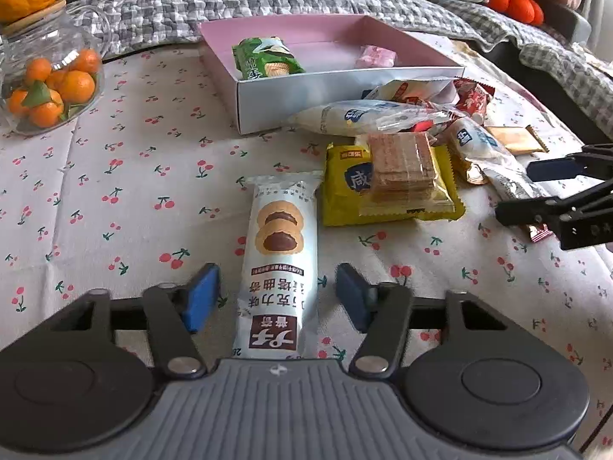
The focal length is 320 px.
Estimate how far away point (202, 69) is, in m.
0.339
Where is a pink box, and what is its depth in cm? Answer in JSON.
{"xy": [322, 48], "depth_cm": 38.1}
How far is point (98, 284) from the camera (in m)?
0.152
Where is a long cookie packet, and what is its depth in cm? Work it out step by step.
Pixel: (282, 262)
Edge pixels: (243, 260), (317, 269)
Size in pixels = sqrt((317 - 243)**2 + (269 - 260)**2) = 75 px
Physical size ~ 3.4 cm
Distance from the camera = focal length * physical size / size in pixels = 320 * 3.4 / 75 = 14.5 cm
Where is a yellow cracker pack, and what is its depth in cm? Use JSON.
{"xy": [341, 196], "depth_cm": 17.7}
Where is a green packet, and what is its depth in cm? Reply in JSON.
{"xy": [267, 59], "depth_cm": 24.6}
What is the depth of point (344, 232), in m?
0.180
